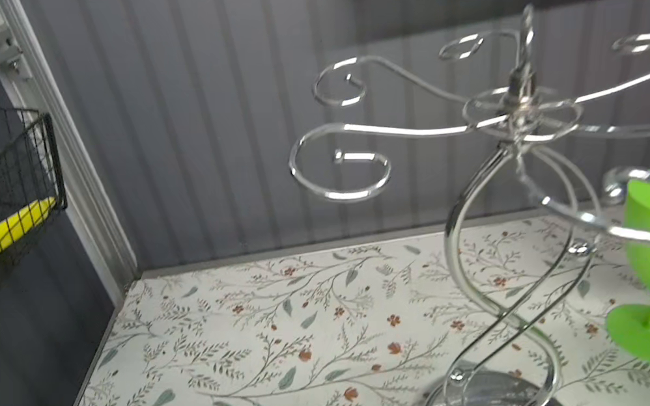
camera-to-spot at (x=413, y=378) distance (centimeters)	49
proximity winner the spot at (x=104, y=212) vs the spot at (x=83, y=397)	spot at (x=83, y=397)
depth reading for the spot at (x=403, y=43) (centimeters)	58
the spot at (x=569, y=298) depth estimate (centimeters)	55
